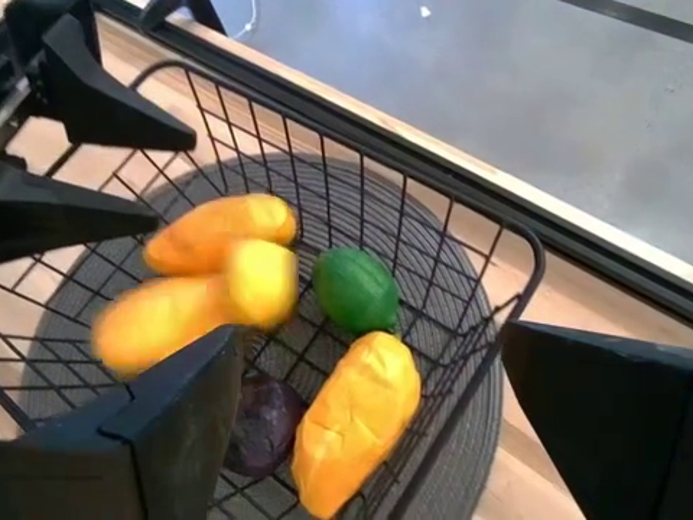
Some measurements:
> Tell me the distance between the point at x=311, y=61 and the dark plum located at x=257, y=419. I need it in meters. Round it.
1.59 m
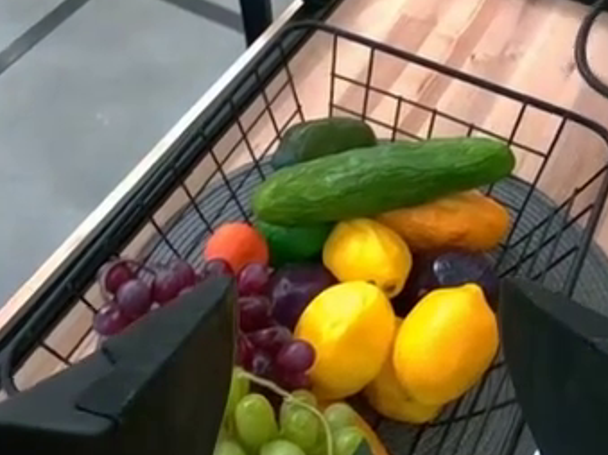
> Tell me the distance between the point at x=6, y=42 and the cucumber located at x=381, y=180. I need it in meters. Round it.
1.86 m
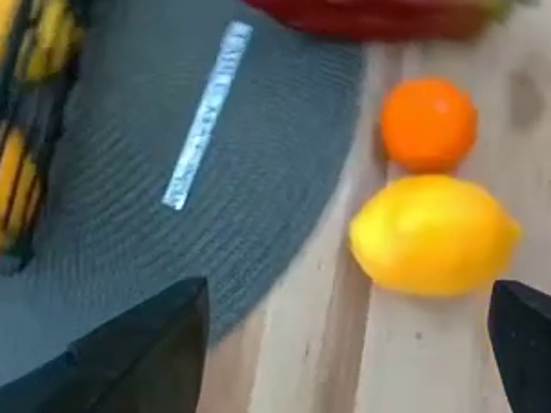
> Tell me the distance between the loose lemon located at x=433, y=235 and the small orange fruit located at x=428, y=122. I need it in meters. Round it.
0.06 m
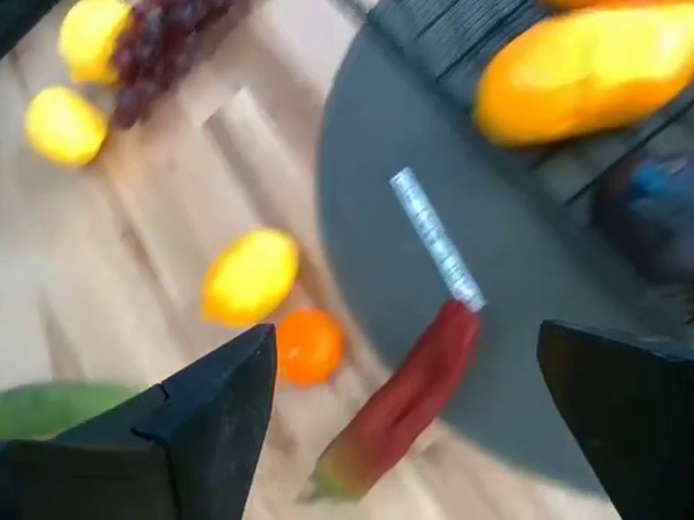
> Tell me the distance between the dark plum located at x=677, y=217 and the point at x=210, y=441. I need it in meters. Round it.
0.20 m
